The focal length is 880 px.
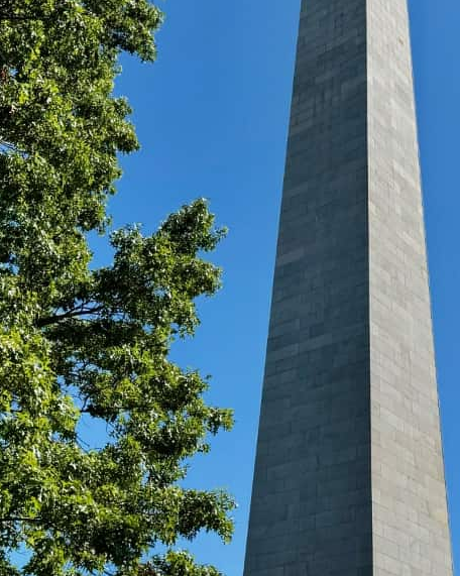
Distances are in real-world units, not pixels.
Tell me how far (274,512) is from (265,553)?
115cm

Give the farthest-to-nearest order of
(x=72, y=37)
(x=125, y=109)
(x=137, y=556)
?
(x=125, y=109), (x=72, y=37), (x=137, y=556)

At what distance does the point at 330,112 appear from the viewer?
30146 millimetres

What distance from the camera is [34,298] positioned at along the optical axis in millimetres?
12816

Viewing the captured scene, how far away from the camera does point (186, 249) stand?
17.7 m

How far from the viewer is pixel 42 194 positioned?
44.8ft

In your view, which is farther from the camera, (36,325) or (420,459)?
(420,459)

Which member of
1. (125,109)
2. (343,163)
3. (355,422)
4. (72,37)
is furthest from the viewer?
(343,163)

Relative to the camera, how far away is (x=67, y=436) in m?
12.8

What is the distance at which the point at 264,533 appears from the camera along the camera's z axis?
24185 millimetres

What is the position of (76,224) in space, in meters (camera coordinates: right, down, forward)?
(-2.79, -1.13, 16.46)

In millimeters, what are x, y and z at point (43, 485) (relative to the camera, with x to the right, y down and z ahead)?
(-2014, 2139, 9455)

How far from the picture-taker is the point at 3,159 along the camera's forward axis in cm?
1361

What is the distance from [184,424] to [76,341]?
2394mm

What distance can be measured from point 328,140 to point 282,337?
22.9 ft

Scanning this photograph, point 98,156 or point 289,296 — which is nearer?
point 98,156

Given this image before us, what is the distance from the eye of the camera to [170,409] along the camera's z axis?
16455 mm

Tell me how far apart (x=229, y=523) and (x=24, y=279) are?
564cm

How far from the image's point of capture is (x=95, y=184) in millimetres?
16753

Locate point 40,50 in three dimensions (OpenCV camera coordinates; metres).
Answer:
(-3.00, -3.74, 14.76)

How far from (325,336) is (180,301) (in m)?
10.5

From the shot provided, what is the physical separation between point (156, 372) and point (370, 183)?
13.9m

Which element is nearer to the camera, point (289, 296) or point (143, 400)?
point (143, 400)
